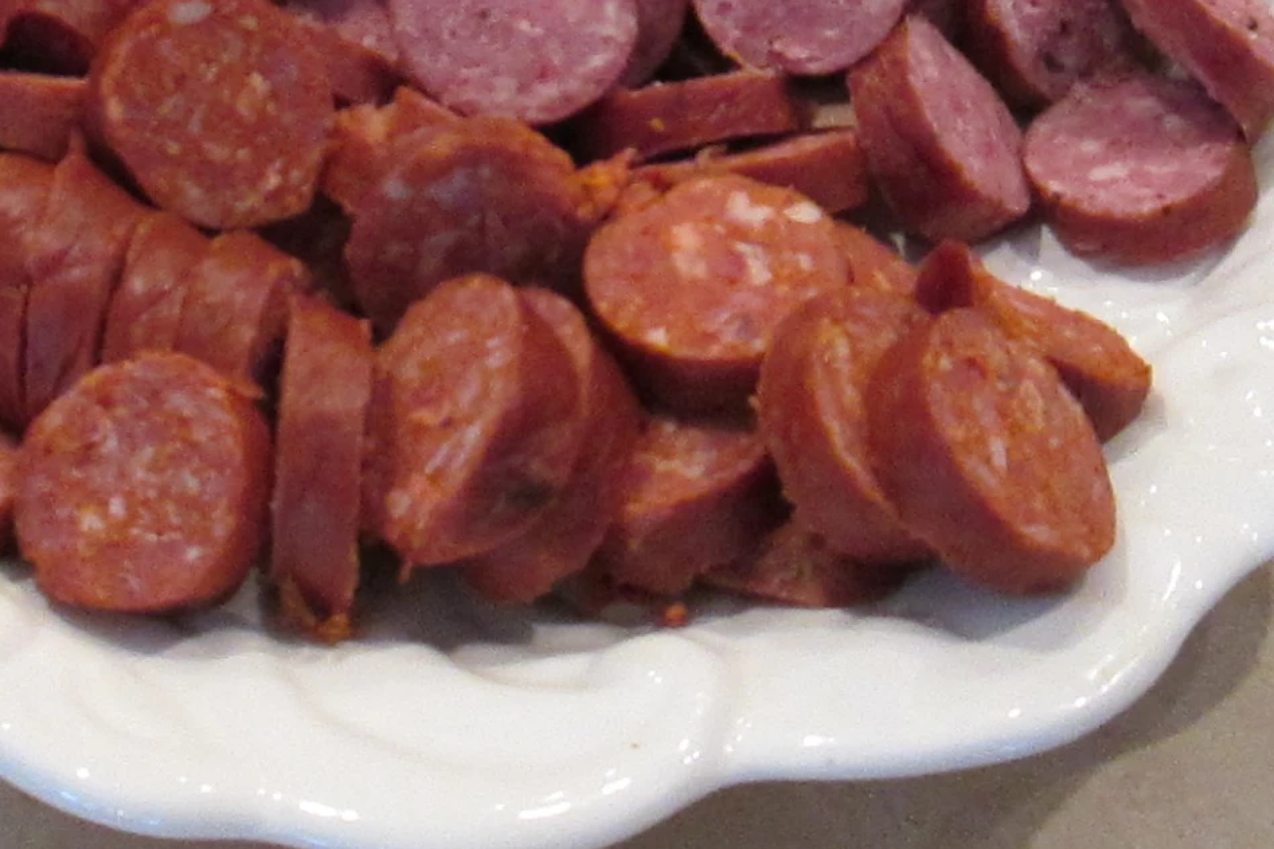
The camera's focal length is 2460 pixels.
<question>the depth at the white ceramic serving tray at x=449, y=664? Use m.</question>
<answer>~0.351m</answer>
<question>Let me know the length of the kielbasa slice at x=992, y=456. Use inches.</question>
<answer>~1.6in</answer>
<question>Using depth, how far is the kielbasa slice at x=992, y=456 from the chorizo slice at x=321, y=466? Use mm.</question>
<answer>~93mm</answer>
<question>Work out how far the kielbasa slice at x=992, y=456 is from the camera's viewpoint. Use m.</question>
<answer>~0.335m</answer>
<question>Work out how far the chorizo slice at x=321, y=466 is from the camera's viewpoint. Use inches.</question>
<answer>~13.8in</answer>
